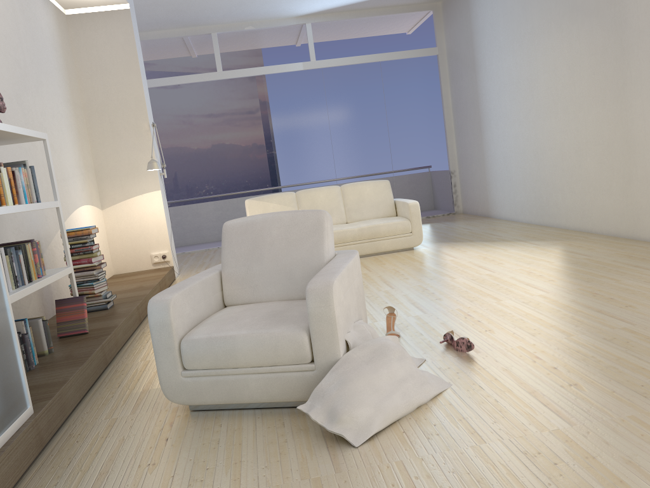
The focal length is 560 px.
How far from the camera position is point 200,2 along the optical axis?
7.84 m

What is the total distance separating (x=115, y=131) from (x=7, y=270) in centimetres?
386

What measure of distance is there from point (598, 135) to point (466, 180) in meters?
3.72

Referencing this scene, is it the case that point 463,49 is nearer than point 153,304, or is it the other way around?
point 153,304

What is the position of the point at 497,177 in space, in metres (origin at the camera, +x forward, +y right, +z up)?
(8.27, 2.54, 0.98)

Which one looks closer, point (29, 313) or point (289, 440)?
point (289, 440)

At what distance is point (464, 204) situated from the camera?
9.74 metres

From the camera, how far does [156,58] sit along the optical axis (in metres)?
10.4

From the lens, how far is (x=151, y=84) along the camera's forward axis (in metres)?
9.02

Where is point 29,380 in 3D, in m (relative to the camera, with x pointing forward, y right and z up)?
(3.01, -1.58, -0.73)

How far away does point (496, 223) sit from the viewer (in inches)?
312

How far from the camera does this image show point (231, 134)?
15.4 m

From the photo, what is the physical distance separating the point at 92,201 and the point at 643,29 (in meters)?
5.76

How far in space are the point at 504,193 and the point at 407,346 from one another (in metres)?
5.51

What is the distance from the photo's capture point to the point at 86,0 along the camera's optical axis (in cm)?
617

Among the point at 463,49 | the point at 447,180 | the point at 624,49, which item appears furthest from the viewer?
the point at 447,180

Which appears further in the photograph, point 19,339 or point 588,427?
point 19,339

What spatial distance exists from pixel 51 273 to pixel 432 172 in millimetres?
7270

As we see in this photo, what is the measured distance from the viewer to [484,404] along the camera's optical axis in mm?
2365

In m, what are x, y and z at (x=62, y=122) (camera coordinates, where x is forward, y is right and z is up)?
(5.69, -2.65, 1.23)

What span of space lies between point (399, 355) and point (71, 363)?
1.92m

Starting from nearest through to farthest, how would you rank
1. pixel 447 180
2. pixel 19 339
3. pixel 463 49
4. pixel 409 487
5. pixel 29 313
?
1. pixel 409 487
2. pixel 19 339
3. pixel 29 313
4. pixel 463 49
5. pixel 447 180

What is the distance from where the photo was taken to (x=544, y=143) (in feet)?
22.5
